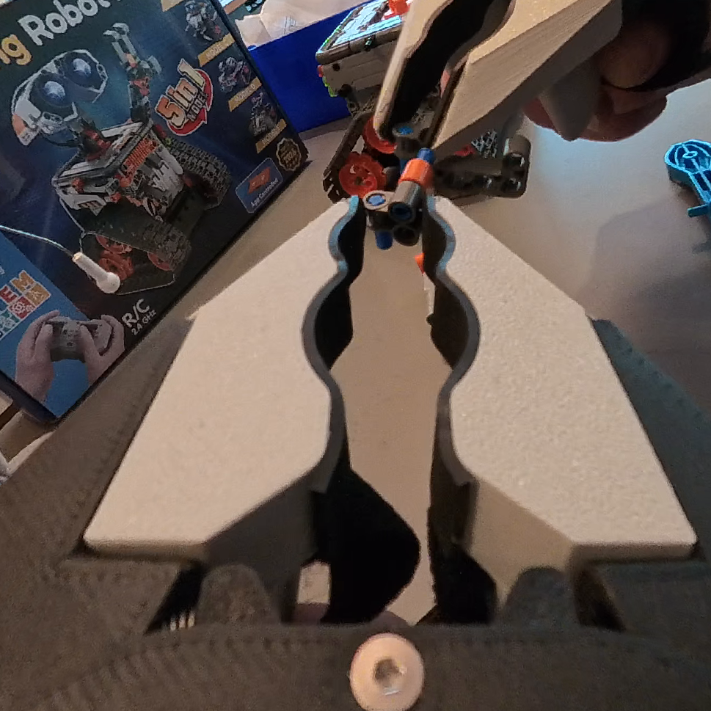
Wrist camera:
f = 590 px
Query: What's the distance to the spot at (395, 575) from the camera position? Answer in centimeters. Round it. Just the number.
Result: 24
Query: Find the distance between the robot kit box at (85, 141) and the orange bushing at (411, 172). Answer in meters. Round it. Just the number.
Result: 0.35
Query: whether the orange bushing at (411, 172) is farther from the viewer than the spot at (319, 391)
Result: Yes.
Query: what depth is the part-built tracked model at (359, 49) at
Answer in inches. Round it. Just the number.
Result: 14
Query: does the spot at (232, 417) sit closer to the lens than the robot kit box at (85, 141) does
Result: Yes.
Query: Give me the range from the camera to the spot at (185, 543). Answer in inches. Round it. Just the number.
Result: 3
